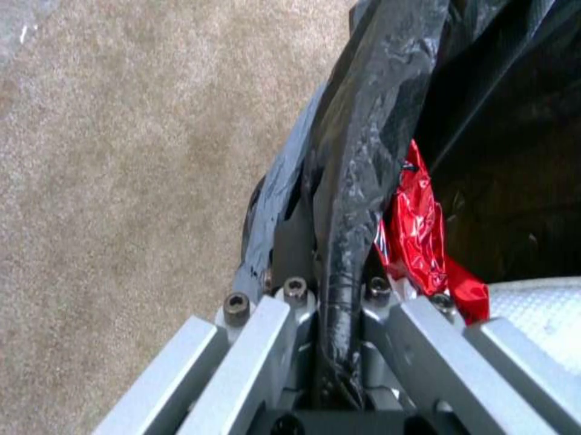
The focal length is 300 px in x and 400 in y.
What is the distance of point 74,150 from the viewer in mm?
297

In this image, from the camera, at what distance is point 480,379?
2.38 inches

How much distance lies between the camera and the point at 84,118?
306mm

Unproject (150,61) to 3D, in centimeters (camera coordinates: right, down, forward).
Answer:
(-16.5, -14.0, 35.2)

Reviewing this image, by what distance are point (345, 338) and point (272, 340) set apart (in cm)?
2.4

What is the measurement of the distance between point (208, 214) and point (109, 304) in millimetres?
122

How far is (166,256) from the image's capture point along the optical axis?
0.323m

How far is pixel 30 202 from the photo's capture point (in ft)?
0.896

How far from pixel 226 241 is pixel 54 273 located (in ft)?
0.544

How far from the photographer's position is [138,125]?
0.331 metres

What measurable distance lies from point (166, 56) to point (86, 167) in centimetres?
13.9

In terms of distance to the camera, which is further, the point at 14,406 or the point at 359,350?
the point at 14,406

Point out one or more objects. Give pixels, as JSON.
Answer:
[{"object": "red wrapper", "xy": [417, 235]}]

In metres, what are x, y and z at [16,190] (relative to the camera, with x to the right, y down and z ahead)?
(-0.250, -0.018, 0.270)

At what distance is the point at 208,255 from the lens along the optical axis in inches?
13.58

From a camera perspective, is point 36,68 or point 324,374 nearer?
point 324,374

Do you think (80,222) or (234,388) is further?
(80,222)

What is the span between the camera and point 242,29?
1.394ft
